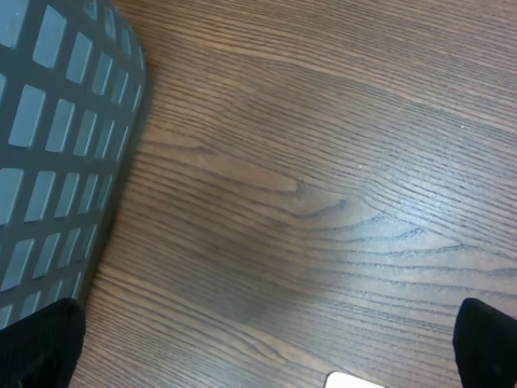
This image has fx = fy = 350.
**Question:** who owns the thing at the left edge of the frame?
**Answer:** can't tell from a photo

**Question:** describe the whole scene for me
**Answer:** A wood-grain surface fills most of the view, with part of a grey-blue basket with square holes at the upper left. Black gripper fingertips show at the two lower corners, and the edge of a white object pokes in at the bottom. The middle of the surface is empty, with some light reflecting off the right side.

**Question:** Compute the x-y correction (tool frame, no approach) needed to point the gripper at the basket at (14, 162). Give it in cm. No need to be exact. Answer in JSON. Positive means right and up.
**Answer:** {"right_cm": -11, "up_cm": 2}

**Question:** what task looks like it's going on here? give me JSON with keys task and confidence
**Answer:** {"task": "unclear, gripper is open over a table and not holding anything", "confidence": "low"}

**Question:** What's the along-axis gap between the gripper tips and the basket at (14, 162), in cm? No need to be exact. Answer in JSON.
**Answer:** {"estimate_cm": 7}

